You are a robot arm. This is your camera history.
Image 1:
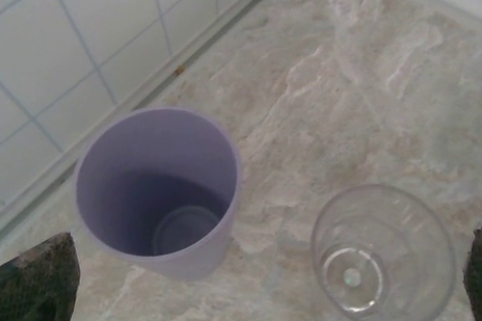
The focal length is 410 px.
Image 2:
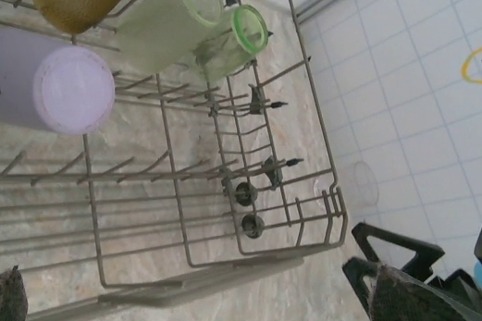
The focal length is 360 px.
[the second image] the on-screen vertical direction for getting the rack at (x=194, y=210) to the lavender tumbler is up
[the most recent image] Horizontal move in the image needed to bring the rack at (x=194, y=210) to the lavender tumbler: left.
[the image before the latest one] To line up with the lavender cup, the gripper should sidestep left.
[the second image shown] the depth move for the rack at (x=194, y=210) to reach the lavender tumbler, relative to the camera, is closer
